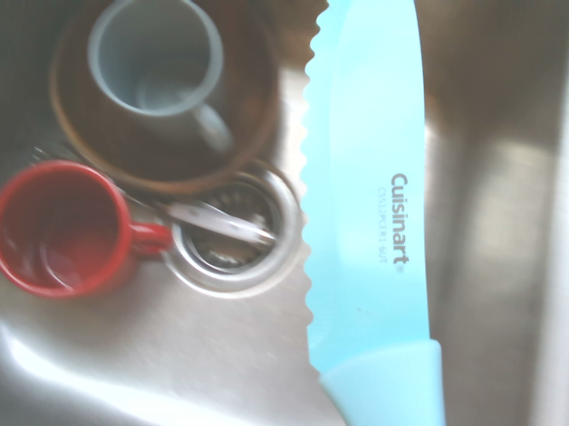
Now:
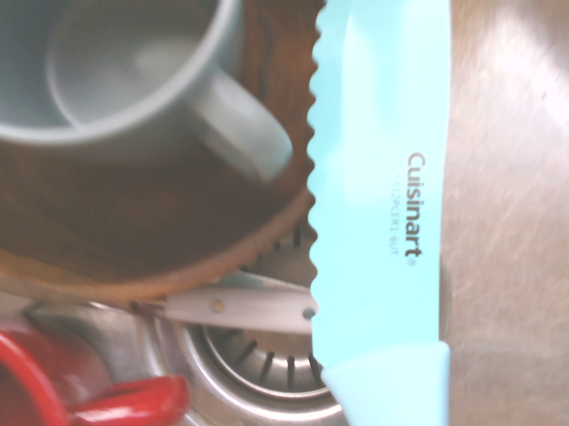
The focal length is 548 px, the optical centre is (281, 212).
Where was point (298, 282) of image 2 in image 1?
[236, 215]
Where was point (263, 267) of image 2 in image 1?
[220, 204]
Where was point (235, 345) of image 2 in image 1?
[198, 238]
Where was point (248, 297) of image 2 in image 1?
[208, 212]
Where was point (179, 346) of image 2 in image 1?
[171, 230]
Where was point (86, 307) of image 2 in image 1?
[131, 202]
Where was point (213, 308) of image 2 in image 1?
[190, 214]
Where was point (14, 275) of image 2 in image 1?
[110, 169]
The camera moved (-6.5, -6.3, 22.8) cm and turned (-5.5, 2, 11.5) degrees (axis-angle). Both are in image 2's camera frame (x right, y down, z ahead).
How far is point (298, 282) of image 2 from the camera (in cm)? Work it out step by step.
Same point in image 1: (236, 215)
Lens distortion: small
With the camera's turn undone = (236, 215) rotated by (5.5, -2, -11.5) degrees = (213, 173)
Shift in y = 173 − 282 = -109 px
Pixels from centre = 173 − 212 = -39 px
Depth = (focal length × move down − pixels from centre × move ahead) / shift = (548 × (-6.3) − (-39) × 22.8) / (-109) = (-3452.4 − (-889.2)) / (-109) = -2563.2 / (-109) = 23.5 cm
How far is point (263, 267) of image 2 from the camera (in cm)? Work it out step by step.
Same point in image 1: (220, 204)
Lens distortion: small
With the camera's turn undone = (220, 204) rotated by (5.5, -2, -11.5) degrees = (195, 166)
Shift in y = 166 − 267 = -101 px
Pixels from centre = 166 − 212 = -46 px
Depth = (focal length × move down − pixels from centre × move ahead) / shift = (548 × (-6.3) − (-46) × 22.8) / (-101) = (-3452.4 − (-1048.8)) / (-101) = -2403.6 / (-101) = 23.8 cm
